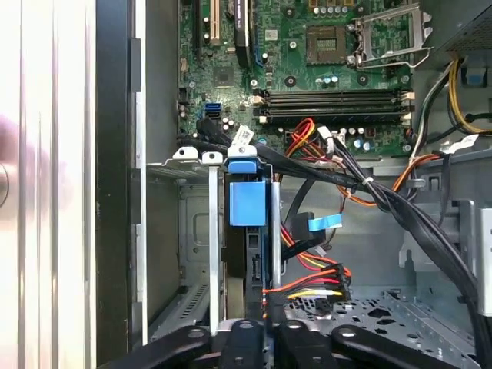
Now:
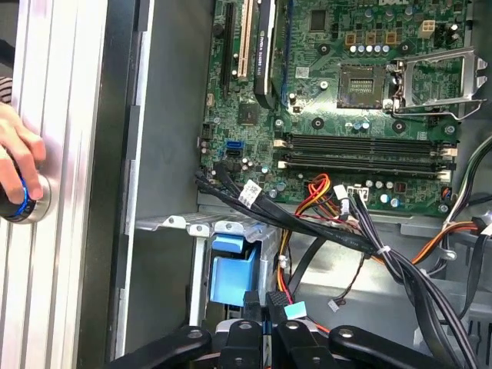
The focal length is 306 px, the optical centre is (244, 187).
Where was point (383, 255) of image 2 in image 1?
[368, 185]
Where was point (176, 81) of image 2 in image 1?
[156, 37]
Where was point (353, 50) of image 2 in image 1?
[316, 12]
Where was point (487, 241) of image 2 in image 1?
[452, 158]
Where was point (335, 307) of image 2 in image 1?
[323, 252]
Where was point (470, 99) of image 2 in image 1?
[420, 48]
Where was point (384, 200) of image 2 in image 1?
[358, 145]
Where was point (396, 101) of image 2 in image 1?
[358, 56]
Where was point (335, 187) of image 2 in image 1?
[319, 129]
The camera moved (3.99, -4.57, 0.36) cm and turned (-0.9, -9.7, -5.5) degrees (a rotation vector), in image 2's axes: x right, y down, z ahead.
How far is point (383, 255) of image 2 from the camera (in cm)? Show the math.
Match in image 1: (368, 185)
Lens distortion: small
Corrected for the turn = (368, 185) rotated by (0.9, 9.7, 5.5) degrees = (433, 195)
Parallax in y = 195 - 255 = -60 px
Pixels from centre = 195 - 187 = 8 px
Depth = (focal length × move down - pixels from centre × move ahead) / parallax = (306 × (-4.57) - 8 × 0.36) / (-60) = (-1398.42 - 2.88) / (-60) = -1401.3 / (-60) = 23.4 cm
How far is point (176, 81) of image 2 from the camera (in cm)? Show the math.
Match in image 1: (156, 37)
Lens distortion: small
Corrected for the turn = (156, 37) rotated by (0.9, 9.7, 5.5) degrees = (224, 30)
Parallax in y = 30 - 81 = -51 px
Pixels from centre = 30 - 187 = -157 px
Depth = (focal length × move down - pixels from centre × move ahead) / parallax = (306 × (-4.57) - (-157) × 0.36) / (-51) = (-1398.42 - (-56.52)) / (-51) = -1341.9 / (-51) = 26.3 cm
